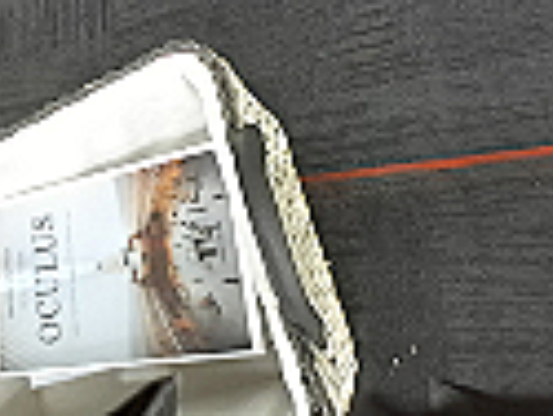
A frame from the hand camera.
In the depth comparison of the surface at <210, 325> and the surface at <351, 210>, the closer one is the surface at <210, 325>.
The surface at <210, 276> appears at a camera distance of twelve inches.
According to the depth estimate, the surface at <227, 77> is eleven inches from the camera.
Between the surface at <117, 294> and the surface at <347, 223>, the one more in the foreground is the surface at <117, 294>.
